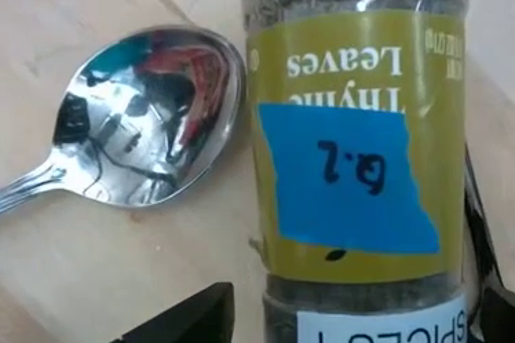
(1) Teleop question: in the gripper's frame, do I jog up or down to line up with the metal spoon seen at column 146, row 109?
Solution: To aim directly at the metal spoon seen at column 146, row 109, the end effector must shift, in its own frame, up.
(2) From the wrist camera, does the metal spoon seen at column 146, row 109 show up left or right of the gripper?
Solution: The lateral correction needed for the metal spoon seen at column 146, row 109 is to the left.
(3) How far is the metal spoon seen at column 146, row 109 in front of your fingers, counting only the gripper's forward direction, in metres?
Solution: The forward offset of the metal spoon seen at column 146, row 109 from the gripper's fingertips along the approach axis is 0.006 m.
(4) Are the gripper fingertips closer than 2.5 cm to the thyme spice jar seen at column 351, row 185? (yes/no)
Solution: no
